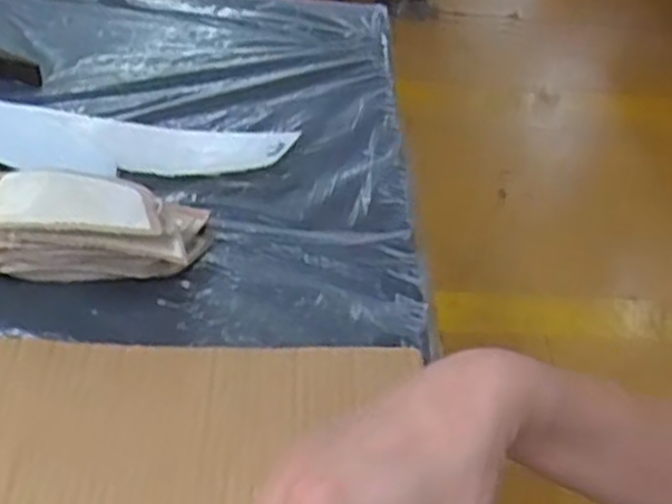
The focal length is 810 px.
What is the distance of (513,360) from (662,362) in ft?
4.542

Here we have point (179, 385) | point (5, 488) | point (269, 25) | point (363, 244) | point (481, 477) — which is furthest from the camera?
point (269, 25)

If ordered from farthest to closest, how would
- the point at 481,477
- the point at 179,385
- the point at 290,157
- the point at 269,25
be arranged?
the point at 269,25 > the point at 290,157 > the point at 179,385 > the point at 481,477

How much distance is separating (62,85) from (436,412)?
45.6cm

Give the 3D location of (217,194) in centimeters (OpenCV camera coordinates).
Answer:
(-8.0, -3.9, 54.4)

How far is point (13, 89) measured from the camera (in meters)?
0.622

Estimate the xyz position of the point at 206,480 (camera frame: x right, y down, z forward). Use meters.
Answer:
(-0.062, 0.109, 0.388)

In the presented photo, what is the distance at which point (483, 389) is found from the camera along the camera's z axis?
1.002 ft

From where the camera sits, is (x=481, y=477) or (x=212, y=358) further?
(x=212, y=358)

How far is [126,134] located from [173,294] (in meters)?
0.154

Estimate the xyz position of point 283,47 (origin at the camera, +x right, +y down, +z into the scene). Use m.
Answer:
(-0.045, -0.177, 0.699)

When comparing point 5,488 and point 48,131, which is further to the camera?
point 48,131

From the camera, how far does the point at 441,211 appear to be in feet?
6.325

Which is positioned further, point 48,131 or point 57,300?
point 48,131

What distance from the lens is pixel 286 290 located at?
482 millimetres

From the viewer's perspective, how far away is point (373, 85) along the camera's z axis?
0.665m

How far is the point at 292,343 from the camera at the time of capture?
0.444m

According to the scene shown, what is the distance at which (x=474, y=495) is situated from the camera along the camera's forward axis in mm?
289

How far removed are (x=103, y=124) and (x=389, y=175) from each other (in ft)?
0.689

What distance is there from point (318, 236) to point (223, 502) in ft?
0.636

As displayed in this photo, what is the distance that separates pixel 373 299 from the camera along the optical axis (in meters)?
0.476

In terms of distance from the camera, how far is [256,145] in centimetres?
56.9

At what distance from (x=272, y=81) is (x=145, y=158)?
0.495 ft
